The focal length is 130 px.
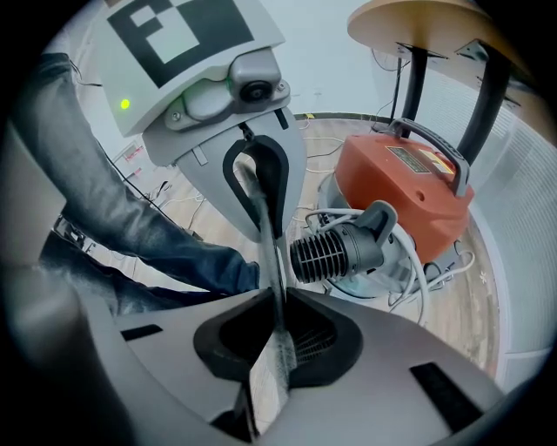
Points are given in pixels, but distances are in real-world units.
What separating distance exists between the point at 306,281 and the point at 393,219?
0.100m

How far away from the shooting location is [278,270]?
118 millimetres

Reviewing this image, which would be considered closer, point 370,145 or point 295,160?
point 295,160

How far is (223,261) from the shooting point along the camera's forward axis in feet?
1.182

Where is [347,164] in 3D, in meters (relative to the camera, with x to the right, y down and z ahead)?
(0.086, -0.079, 0.152)

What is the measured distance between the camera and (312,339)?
0.064 metres

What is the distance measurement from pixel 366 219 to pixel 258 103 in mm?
128

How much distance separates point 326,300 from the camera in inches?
3.06

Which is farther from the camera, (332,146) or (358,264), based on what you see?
(332,146)

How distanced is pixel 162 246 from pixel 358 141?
39.6cm

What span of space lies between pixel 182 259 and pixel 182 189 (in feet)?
3.402

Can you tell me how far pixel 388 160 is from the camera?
0.368 feet

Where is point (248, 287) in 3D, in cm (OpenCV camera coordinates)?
(-11.9, 23.0, 43.9)

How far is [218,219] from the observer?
700 millimetres

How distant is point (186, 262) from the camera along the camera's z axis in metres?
0.273

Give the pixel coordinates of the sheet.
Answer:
(271,262)

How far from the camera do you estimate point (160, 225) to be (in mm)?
224

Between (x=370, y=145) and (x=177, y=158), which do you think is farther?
(x=370, y=145)
